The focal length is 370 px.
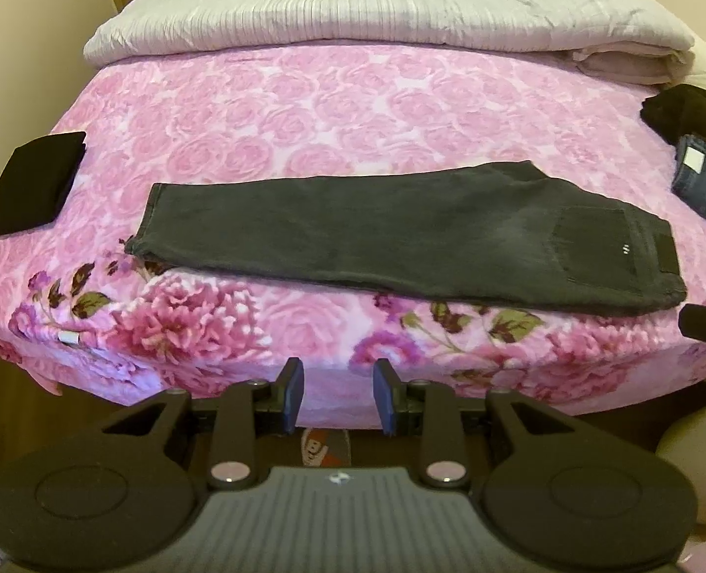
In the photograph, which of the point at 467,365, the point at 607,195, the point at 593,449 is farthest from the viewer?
the point at 607,195

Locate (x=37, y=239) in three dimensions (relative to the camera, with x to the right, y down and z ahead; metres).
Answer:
(-0.622, -0.089, 0.525)

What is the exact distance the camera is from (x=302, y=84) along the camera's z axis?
73.9 centimetres

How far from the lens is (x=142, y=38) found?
778mm

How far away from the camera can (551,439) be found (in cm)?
6.4

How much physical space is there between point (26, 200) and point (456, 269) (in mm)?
835

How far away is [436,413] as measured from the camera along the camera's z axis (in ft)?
0.279

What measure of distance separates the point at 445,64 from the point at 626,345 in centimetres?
74.8

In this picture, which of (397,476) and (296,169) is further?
(296,169)

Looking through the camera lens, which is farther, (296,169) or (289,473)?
(296,169)

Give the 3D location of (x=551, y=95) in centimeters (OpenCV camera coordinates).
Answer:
(50.9, -47.8, 74.1)

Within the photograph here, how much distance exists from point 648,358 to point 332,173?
0.633 m

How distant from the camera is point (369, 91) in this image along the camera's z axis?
0.718 metres

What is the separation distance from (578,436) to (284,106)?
77.7 centimetres

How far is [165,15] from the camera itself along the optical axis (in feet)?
2.547

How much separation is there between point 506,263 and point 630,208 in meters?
0.292

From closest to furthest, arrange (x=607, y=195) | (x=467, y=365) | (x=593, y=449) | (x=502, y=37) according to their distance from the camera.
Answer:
(x=593, y=449), (x=467, y=365), (x=607, y=195), (x=502, y=37)

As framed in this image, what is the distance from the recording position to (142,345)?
0.449 m

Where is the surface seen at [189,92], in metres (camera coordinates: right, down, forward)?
(-0.400, -0.478, 0.752)

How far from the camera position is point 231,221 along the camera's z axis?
1.746 feet

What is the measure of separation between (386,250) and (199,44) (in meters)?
0.846

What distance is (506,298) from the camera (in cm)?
45.9

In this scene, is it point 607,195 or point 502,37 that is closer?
point 607,195
